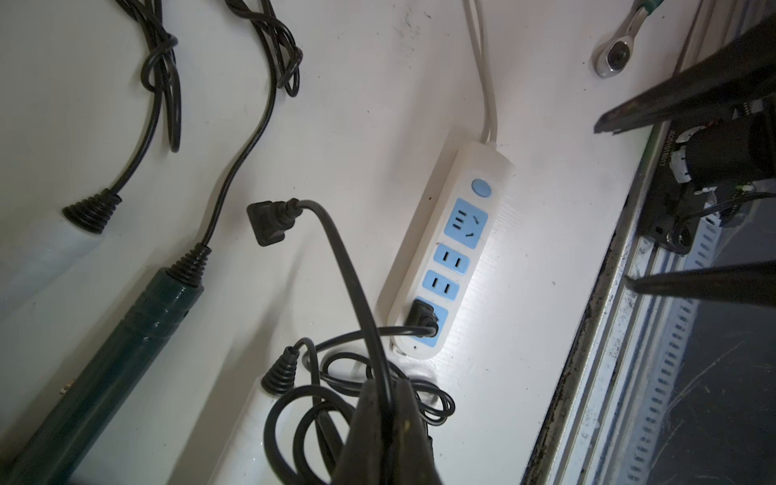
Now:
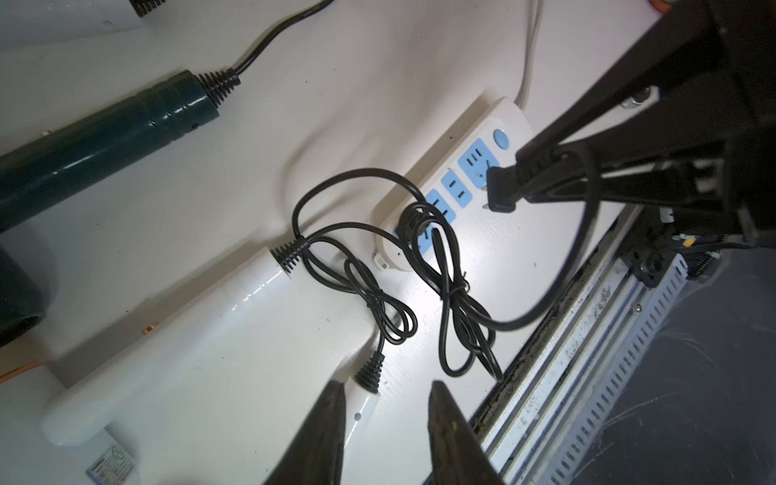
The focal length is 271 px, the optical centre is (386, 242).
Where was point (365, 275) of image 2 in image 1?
[389, 374]
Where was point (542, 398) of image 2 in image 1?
[598, 406]
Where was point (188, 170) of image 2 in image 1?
[194, 349]
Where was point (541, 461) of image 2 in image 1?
[613, 465]
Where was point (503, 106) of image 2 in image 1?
[473, 152]
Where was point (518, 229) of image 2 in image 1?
[526, 257]
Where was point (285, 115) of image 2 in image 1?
[263, 257]
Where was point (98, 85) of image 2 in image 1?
[87, 309]
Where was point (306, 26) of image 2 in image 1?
[251, 160]
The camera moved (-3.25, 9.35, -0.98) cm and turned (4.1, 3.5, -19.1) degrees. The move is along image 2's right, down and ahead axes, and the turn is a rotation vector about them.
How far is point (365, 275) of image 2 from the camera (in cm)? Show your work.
Same point in image 1: (389, 374)
Lens distortion: small, but non-square pixels can throw off triangulation
Estimated depth ≈ 24.6 cm
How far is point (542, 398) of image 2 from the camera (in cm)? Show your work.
Same point in image 1: (598, 406)
Lens distortion: small, but non-square pixels can throw off triangulation
Estimated depth ≈ 31.2 cm
